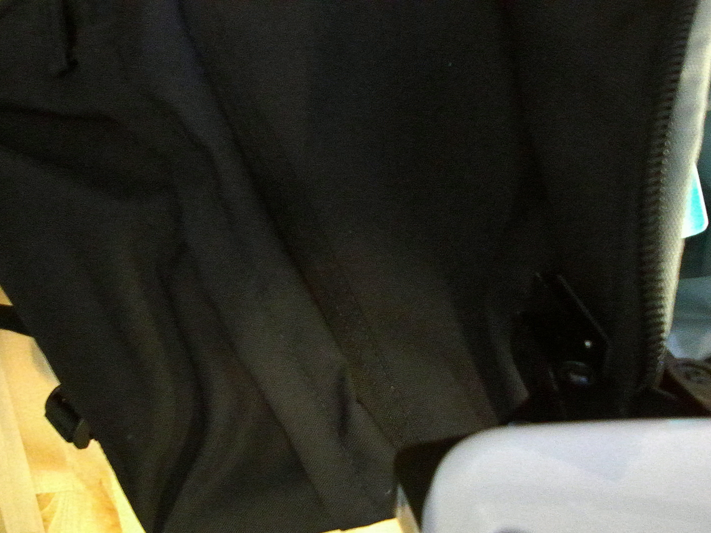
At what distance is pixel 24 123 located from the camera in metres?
0.285

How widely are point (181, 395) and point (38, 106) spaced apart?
0.172 meters

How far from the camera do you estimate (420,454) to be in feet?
0.341

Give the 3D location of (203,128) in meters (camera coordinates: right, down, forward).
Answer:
(-0.076, -0.069, 0.263)

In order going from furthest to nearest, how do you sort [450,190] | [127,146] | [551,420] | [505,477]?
1. [127,146]
2. [450,190]
3. [551,420]
4. [505,477]

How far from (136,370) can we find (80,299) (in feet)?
0.167

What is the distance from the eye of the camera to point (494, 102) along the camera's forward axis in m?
0.237

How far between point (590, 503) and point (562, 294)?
7.9 centimetres

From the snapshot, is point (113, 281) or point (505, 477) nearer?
point (505, 477)

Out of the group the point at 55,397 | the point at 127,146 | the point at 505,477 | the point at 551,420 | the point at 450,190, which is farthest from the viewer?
the point at 55,397

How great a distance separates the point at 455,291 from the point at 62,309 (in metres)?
0.219

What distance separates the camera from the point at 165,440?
0.299m

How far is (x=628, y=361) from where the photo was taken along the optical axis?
11.6 centimetres

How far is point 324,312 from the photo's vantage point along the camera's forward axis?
275mm

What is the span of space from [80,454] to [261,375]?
18.7 centimetres

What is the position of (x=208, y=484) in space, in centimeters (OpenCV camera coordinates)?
(-8.4, 12.4, 29.7)

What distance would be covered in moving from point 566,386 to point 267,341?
19.1cm

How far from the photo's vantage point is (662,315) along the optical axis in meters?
0.110

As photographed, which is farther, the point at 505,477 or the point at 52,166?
the point at 52,166

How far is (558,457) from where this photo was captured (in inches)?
2.93

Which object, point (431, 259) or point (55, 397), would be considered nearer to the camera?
point (431, 259)

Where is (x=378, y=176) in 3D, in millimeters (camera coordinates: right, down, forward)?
(11, -45, 260)

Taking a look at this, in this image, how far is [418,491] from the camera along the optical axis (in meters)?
0.092
